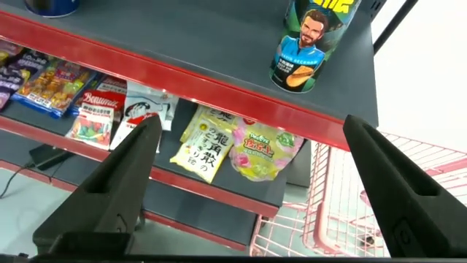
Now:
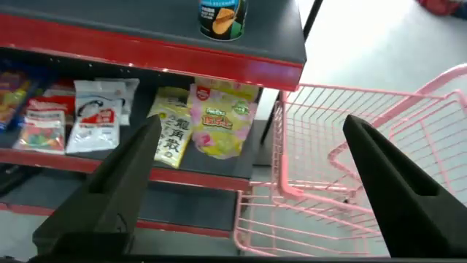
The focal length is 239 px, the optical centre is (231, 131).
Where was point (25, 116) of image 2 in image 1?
[79, 107]
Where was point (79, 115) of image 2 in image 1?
[127, 114]
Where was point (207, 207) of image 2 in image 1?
[228, 217]
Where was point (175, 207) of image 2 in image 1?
[197, 211]
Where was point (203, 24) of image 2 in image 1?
[277, 74]
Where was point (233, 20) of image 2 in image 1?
[310, 77]
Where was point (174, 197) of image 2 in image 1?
[197, 201]
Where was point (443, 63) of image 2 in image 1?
out of view
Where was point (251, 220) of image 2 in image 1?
[269, 240]
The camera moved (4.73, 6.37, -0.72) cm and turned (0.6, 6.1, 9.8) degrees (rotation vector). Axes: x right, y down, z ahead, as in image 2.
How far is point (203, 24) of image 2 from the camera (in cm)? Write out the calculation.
In image 1: (277, 74)
Lens distortion: small
Without the rotation = (277, 74) rotated by (-0.6, -6.1, -9.8) degrees = (241, 73)
Shift in y = 73 - 24 = 49 px
Pixels from centre = 73 - 131 = -58 px
Depth = (focal length * move down - pixels from centre * move ahead) / shift = (239 * 6.37 - (-58) * (-0.72)) / 49 = (1522.43 - 41.76) / 49 = 1480.67 / 49 = 30.2 cm
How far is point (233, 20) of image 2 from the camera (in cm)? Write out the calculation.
In image 1: (310, 77)
Lens distortion: small
Without the rotation = (310, 77) rotated by (-0.6, -6.1, -9.8) degrees = (273, 71)
Shift in y = 71 - 20 = 51 px
Pixels from centre = 71 - 131 = -60 px
Depth = (focal length * move down - pixels from centre * move ahead) / shift = (239 * 6.37 - (-60) * (-0.72)) / 51 = (1522.43 - 43.2) / 51 = 1479.23 / 51 = 29.0 cm
